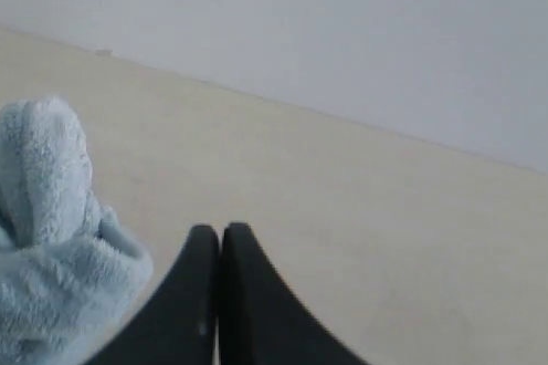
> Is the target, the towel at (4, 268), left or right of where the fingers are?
left
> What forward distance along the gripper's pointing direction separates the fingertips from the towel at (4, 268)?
9.6 centimetres
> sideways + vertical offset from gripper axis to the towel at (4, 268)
9.2 centimetres left, 6.9 centimetres down
